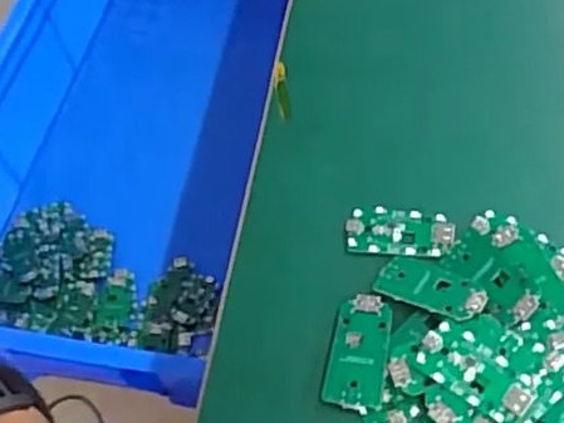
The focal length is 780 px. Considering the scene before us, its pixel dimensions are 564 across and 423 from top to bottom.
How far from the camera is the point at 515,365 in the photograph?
0.400 meters

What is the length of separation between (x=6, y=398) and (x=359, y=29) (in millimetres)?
368

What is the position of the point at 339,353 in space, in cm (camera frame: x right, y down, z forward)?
(3.3, 7.8, 42.9)

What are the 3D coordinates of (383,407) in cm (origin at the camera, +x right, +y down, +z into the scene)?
(5.5, 10.5, 41.1)

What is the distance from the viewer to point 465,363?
40.4cm

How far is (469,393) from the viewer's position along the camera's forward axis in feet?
1.305

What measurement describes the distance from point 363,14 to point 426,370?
0.985 feet

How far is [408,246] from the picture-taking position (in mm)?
459

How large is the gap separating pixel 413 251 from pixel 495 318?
6.5 cm

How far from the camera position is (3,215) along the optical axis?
970 mm

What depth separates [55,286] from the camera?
905 millimetres

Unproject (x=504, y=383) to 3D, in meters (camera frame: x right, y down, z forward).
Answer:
(0.117, 0.091, 0.396)

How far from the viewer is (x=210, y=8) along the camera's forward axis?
117.4 centimetres

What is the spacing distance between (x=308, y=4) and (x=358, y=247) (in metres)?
0.240

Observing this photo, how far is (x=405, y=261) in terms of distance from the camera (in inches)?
17.94

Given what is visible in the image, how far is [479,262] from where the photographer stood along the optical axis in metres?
0.442

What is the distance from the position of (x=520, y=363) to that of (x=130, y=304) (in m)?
0.571
